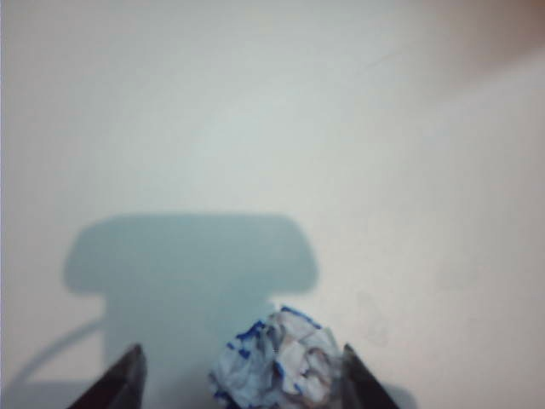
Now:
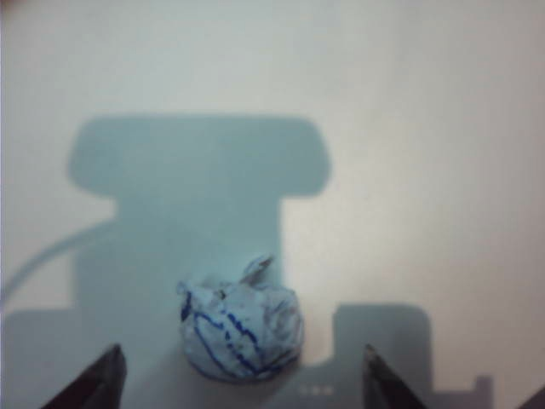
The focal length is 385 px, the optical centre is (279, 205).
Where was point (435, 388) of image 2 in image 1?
out of view
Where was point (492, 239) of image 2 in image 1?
out of view
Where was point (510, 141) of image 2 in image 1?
out of view
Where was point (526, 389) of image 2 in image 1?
out of view
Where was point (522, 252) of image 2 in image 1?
out of view
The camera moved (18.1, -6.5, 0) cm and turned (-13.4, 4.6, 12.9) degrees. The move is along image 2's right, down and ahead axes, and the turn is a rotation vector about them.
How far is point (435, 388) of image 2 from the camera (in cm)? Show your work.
Match in image 1: out of view, so can't triangulate
Depth ≈ 13.0 cm
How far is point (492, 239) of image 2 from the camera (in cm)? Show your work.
Match in image 1: out of view, so can't triangulate
Depth ≈ 12.9 cm
